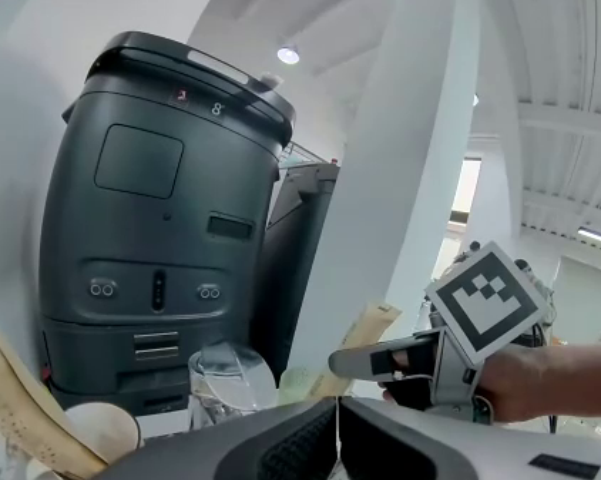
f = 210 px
- the spot at column 494, row 222 range from camera: 3.8 metres.
- front-most of the spot at column 474, row 190, the spot at column 335, row 348: The spot at column 335, row 348.
- Distance (the spot at column 312, row 279, the spot at column 494, row 222): 5.5 metres.
